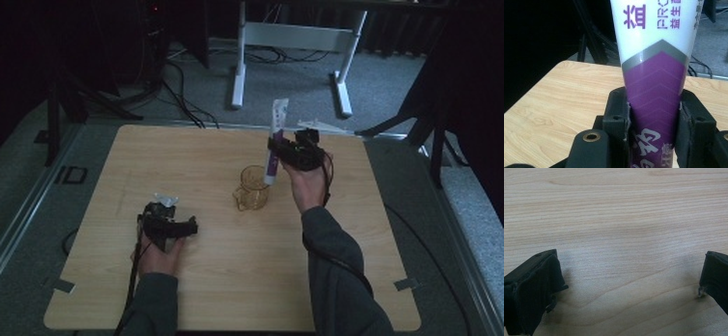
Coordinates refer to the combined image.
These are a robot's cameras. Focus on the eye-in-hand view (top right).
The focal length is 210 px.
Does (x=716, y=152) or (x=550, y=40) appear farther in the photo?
(x=550, y=40)

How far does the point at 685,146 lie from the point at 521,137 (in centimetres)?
43.1

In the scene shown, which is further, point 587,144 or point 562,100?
point 562,100

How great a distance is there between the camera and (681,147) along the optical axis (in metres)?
0.084

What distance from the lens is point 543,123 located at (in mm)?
451

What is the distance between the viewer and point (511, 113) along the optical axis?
1.687 feet

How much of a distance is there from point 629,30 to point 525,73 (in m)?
1.128

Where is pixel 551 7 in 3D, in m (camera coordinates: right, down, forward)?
(-0.359, -0.432, 1.231)

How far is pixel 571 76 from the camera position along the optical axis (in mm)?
552

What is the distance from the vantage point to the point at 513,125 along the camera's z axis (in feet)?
1.567

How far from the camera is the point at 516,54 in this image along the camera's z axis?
3.449 ft

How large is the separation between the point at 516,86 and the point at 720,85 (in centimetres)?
96.9

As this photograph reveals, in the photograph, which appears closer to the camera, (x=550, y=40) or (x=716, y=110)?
(x=716, y=110)

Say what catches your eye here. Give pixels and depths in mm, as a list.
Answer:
- tube (656,76): 79 mm

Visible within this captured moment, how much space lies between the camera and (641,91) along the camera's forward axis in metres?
0.082

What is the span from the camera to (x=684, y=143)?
7.8 cm

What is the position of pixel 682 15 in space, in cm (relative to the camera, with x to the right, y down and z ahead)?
(2.3, -2.3, 7.2)

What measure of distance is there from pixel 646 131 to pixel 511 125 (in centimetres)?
47.0
